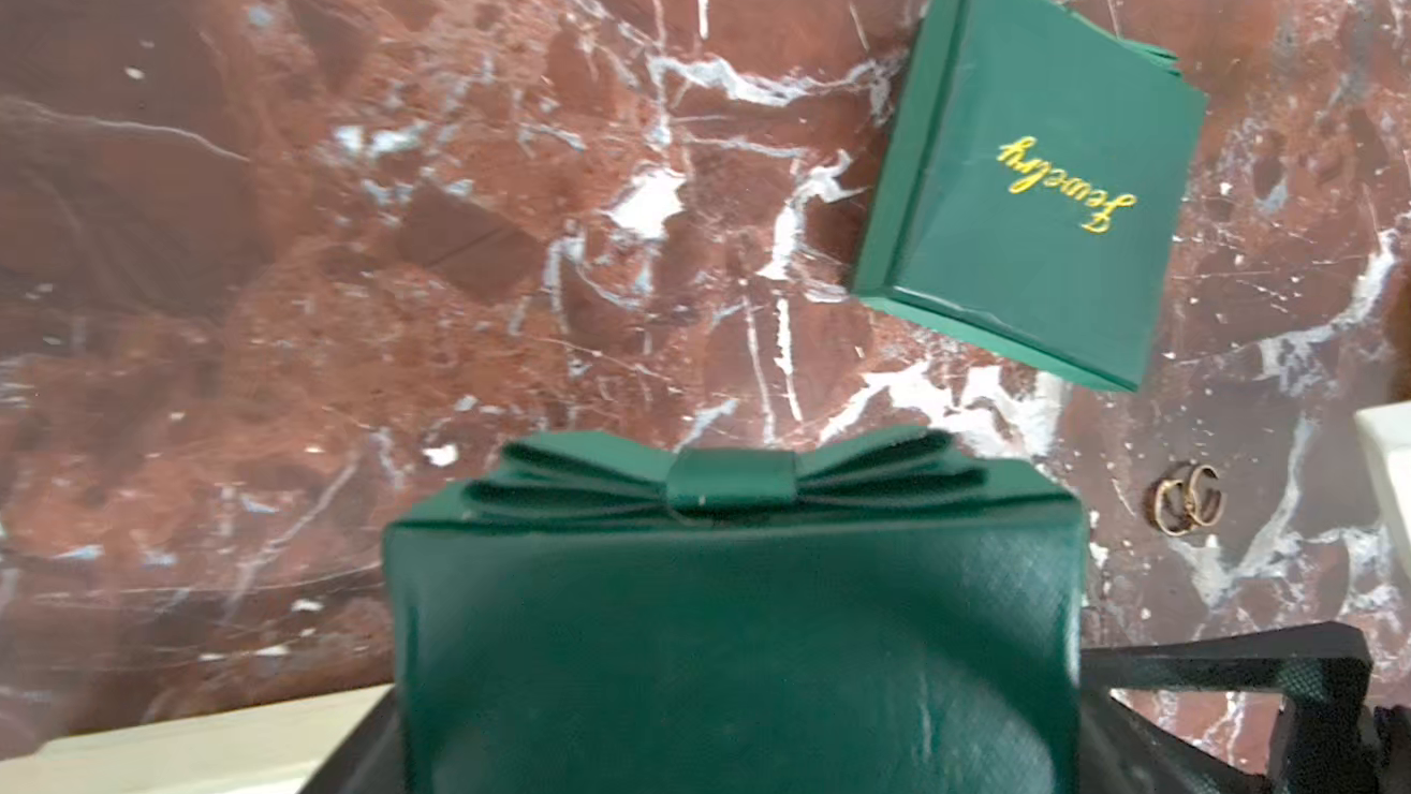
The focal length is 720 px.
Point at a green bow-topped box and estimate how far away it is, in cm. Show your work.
Location: (733, 660)
Endpoints: (400, 697), (1074, 697)
Size in pixels = 1074 - 400 = 674 px
Actual size ≈ 7.9 cm
Distance = focal length * actual size / size in pixels = 720 * 7.9 / 674 = 8.4 cm
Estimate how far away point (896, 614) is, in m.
0.085
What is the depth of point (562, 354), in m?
0.185
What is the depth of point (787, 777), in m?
0.085
